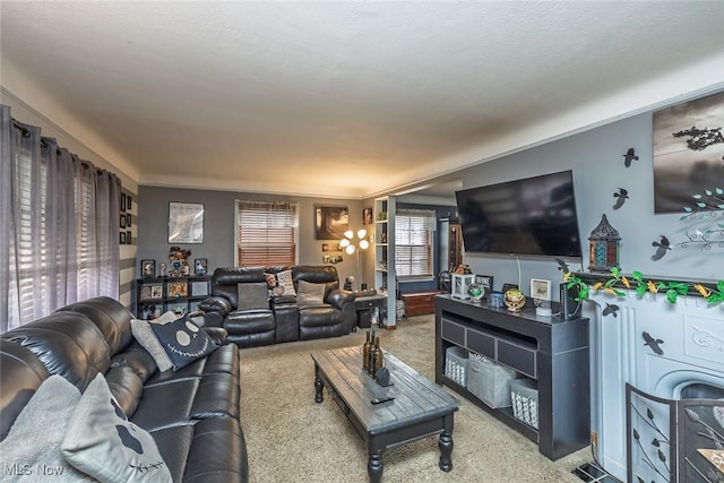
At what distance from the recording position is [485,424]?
96.2 inches

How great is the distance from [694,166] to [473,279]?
5.81ft

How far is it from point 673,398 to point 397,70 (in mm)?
2470

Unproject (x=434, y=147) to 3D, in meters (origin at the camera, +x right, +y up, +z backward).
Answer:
(0.81, 1.04, -3.51)

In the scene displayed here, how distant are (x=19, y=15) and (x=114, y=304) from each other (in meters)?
1.80

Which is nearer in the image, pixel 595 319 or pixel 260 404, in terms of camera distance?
pixel 595 319

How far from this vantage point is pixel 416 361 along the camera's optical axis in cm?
384

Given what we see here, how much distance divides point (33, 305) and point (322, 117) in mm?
2411

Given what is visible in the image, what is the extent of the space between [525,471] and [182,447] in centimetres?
194

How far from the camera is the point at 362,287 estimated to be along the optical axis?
6.18 metres

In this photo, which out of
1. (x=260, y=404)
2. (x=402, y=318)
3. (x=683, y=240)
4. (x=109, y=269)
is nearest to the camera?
(x=683, y=240)

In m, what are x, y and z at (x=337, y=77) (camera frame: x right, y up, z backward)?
(-0.15, 1.04, -2.01)

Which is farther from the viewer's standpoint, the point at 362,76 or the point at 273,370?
the point at 273,370

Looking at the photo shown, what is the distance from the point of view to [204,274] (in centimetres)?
514

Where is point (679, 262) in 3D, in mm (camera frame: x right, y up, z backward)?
(1946, -132, -1947)

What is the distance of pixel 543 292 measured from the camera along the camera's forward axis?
2711 millimetres

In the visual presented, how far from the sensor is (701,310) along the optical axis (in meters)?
1.65

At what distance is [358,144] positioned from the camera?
3.42 m

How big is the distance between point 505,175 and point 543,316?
4.77ft

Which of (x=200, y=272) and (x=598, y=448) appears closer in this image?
(x=598, y=448)

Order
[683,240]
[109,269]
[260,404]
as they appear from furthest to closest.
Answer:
[109,269] → [260,404] → [683,240]

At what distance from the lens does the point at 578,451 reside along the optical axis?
2152mm

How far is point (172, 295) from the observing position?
481 centimetres
